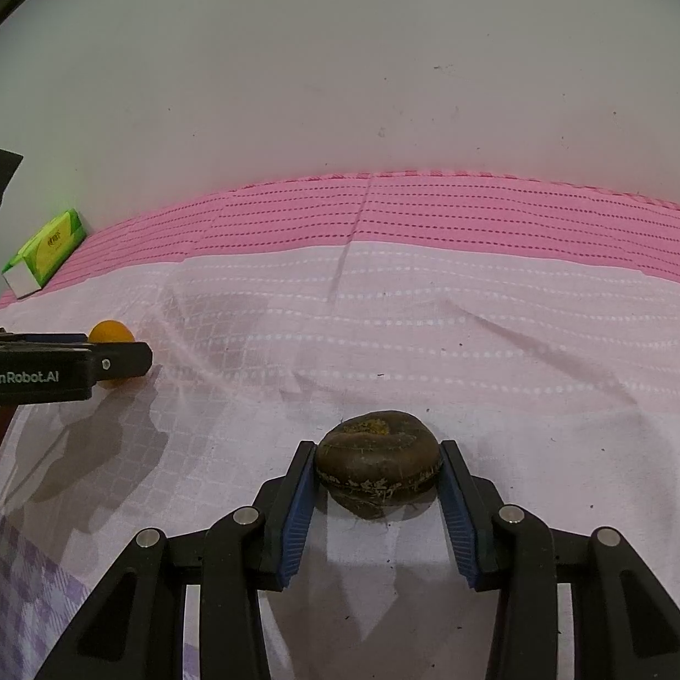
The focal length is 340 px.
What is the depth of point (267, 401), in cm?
14.7
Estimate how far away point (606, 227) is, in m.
0.240
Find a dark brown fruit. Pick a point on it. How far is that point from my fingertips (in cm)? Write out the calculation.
Where the fingertips would meet: pixel (379, 456), depth ~ 12.9 cm
Dark brown fruit: pixel (379, 459), depth ~ 9.7 cm
Ahead = object depth - fingertip depth = 9.7 - 12.9 = -3.2 cm
Right of the fingertips ~ 0.0 cm
Down from the fingertips ~ -0.8 cm
Total distance = sqrt(ahead**2 + right**2 + down**2) = sqrt((-3.2)**2 + 0.0**2 + (-0.8)**2) = 3.3 cm
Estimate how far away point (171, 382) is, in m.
0.160
